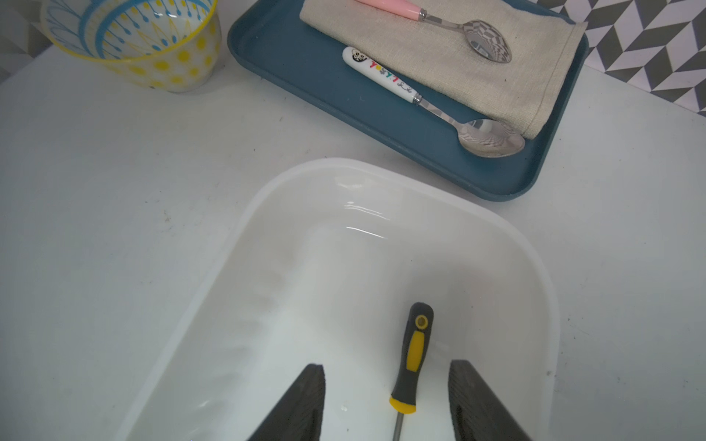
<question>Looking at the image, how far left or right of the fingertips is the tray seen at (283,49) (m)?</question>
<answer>0.086 to the left</answer>
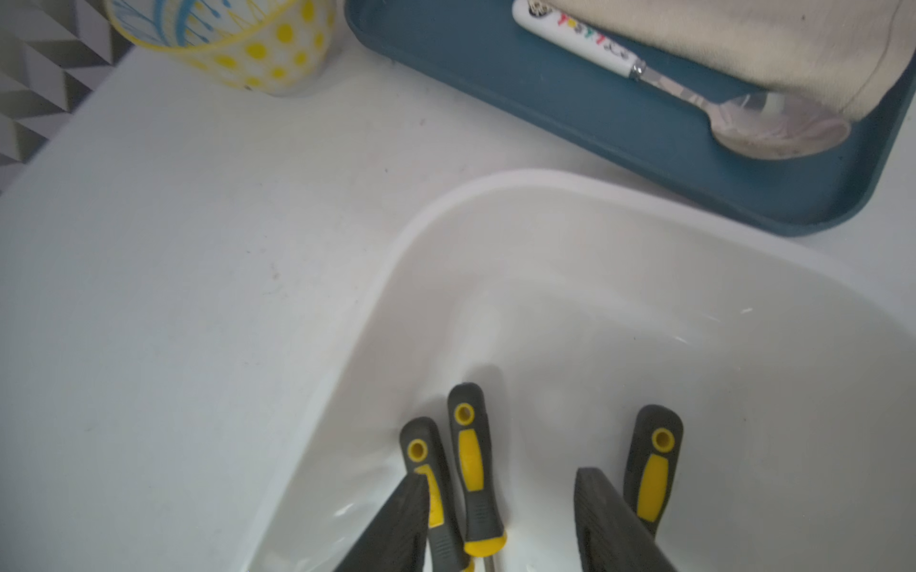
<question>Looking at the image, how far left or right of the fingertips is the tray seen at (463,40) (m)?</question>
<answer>0.013 to the left</answer>
